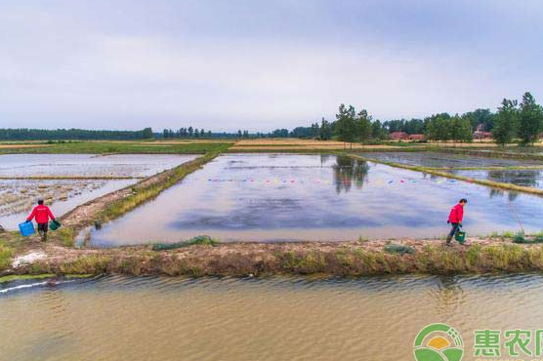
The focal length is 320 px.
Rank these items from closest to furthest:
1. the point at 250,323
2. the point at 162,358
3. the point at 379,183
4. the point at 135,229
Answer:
the point at 162,358 → the point at 250,323 → the point at 135,229 → the point at 379,183

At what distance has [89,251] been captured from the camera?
10583 mm

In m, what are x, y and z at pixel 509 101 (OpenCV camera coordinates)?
(44.68, -14.76, 59.72)

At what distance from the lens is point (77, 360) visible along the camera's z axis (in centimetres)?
583

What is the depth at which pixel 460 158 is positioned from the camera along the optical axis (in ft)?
147

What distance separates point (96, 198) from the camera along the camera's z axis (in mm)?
19838

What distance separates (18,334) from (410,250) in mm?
10286

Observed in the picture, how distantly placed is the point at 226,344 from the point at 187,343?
30.5 inches

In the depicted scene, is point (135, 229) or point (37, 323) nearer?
point (37, 323)

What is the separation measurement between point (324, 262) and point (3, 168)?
45.2m

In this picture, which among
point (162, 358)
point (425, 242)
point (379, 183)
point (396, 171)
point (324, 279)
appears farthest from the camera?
point (396, 171)

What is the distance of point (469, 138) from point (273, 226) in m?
67.5

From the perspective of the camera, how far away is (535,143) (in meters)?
71.5

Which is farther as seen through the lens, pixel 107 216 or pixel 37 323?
pixel 107 216

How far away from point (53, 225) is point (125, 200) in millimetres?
6882

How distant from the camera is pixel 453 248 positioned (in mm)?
10214

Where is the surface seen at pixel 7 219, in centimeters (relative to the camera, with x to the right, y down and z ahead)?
(-1308, 191, 1564)

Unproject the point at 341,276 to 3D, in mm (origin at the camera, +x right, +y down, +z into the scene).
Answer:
(2030, 2798, 9208)

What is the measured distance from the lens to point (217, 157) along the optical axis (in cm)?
5370

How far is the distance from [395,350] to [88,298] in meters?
7.28

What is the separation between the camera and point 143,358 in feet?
19.2

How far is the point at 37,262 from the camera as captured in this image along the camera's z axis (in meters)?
9.52

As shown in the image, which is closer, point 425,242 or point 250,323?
point 250,323
